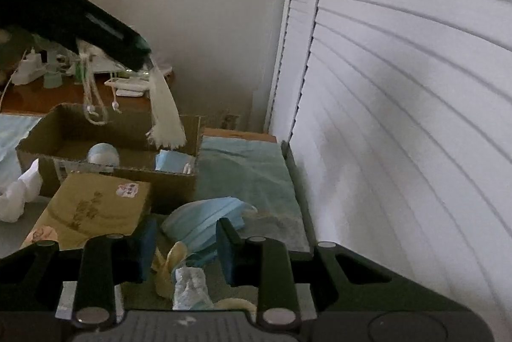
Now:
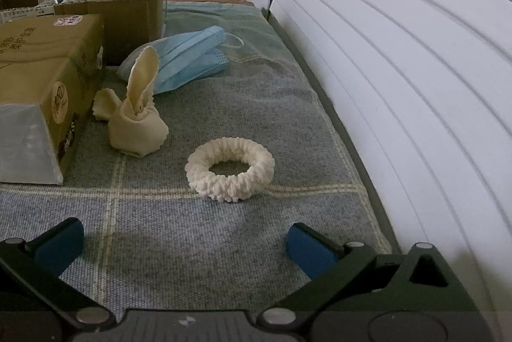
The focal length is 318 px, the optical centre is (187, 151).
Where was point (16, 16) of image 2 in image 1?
[82, 168]
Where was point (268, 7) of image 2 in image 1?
[288, 139]
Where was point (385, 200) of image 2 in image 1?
hidden
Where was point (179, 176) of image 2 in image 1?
hidden
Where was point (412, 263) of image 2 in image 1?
on the gripper
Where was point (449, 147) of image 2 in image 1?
hidden
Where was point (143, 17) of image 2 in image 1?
[184, 185]
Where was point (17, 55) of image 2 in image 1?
[94, 228]
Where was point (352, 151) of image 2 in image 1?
hidden
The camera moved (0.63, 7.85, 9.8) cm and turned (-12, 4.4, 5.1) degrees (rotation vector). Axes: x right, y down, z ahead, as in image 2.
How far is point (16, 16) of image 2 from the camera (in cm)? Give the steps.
Same point in image 1: (82, 168)
Lens distortion: too large to triangulate
Estimated depth ~ 23.6 cm
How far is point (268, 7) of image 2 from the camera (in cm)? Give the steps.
Same point in image 1: (288, 139)
Lens distortion: too large to triangulate
Estimated depth ~ 46.1 cm
